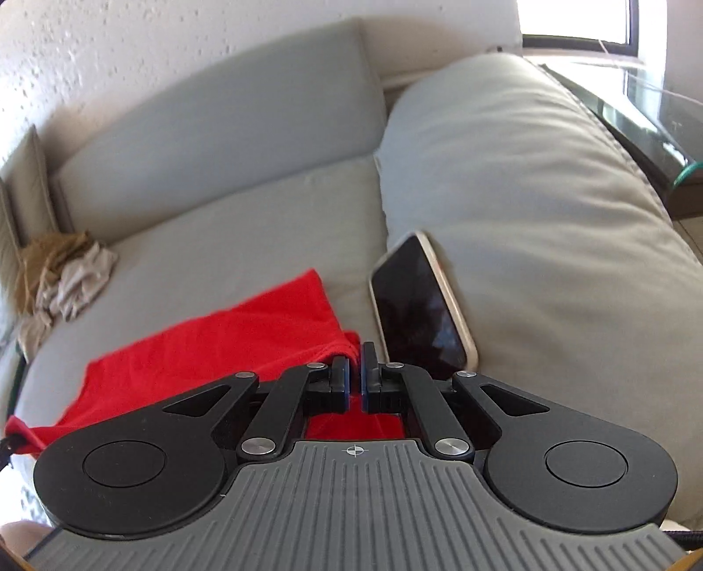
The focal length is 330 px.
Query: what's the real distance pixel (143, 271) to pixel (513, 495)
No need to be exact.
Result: about 60 cm
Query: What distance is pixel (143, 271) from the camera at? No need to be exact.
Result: about 49 cm
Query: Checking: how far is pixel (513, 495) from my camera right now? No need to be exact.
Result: about 4 cm
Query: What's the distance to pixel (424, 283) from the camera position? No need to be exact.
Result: about 28 cm
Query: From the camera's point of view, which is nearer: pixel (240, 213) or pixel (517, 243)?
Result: pixel (517, 243)
